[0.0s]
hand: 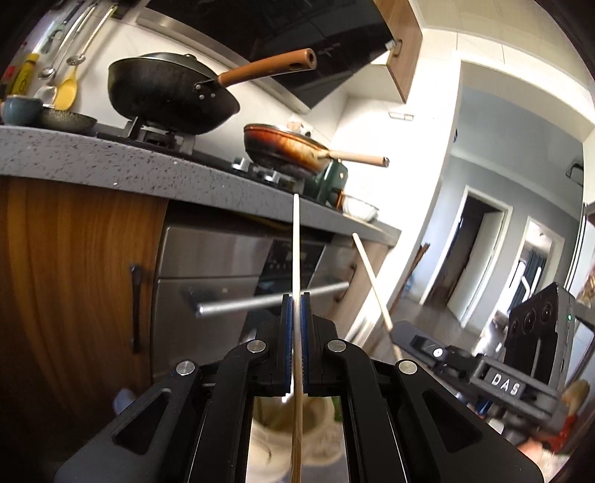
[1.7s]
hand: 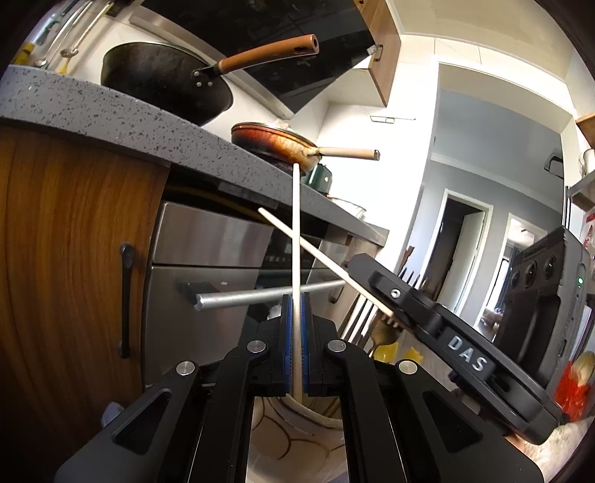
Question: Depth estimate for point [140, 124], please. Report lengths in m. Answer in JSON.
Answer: {"value_m": 0.143}

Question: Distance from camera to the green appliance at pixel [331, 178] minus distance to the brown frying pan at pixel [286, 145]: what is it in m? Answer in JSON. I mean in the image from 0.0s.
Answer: {"value_m": 0.505}

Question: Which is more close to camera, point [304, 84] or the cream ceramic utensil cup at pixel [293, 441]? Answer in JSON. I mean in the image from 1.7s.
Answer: {"value": "cream ceramic utensil cup at pixel [293, 441]"}

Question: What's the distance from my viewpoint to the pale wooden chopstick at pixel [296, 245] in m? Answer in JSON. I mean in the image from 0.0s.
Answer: {"value_m": 0.157}

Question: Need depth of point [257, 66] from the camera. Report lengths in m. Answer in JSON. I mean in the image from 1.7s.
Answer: {"value_m": 0.691}

